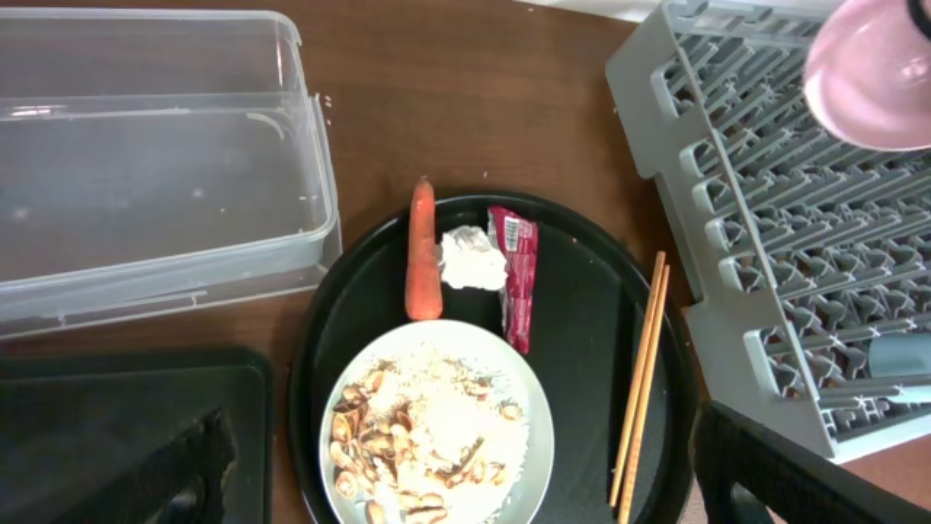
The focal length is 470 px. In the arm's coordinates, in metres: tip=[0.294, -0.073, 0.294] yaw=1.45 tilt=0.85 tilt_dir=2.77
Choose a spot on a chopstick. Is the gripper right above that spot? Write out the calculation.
Chopstick: pixel (664, 283)
Going straight down, the gripper lands at: (360, 438)
Gap right in the image ~ 0.281 m
Gap up in the image ~ 0.145 m
Image right, in the arm's axes = (cos(yaw), sin(yaw)) = (cos(1.45), sin(1.45)) = (0.121, 0.993)
Image up, in the arm's axes = (-sin(yaw), cos(yaw)) = (-0.993, 0.121)
Move = gap right * image right + gap up * image up = 0.281 * (0.121, 0.993) + 0.145 * (-0.993, 0.121) = (-0.110, 0.297) m
Goal = tip + move = (0.294, -0.073) + (-0.110, 0.297) = (0.184, 0.224) m
Distance to move = sqrt((-0.110)**2 + 0.297**2) = 0.317 m
Lined up (within 0.02 m)? 0.317 >= 0.02, so no
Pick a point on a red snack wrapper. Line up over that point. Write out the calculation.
Red snack wrapper: pixel (512, 232)
Going straight down, the gripper lands at: (360, 438)
Gap right in the image ~ 0.128 m
Gap up in the image ~ 0.186 m
Image right, in the arm's axes = (cos(yaw), sin(yaw)) = (cos(1.45), sin(1.45)) = (0.121, 0.993)
Image up, in the arm's axes = (-sin(yaw), cos(yaw)) = (-0.993, 0.121)
Move = gap right * image right + gap up * image up = 0.128 * (0.121, 0.993) + 0.186 * (-0.993, 0.121) = (-0.169, 0.150) m
Goal = tip + move = (0.294, -0.073) + (-0.169, 0.150) = (0.125, 0.077) m
Distance to move = sqrt((-0.169)**2 + 0.150**2) = 0.226 m
Lined up before moving (within 0.02 m)? 0.226 >= 0.02, so no
